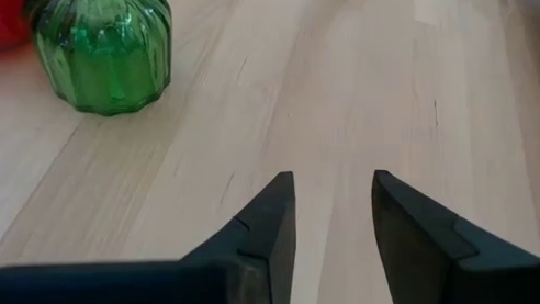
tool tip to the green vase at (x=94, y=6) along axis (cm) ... 6.6
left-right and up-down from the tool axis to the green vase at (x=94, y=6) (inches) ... 3.8 left; 2.1 up
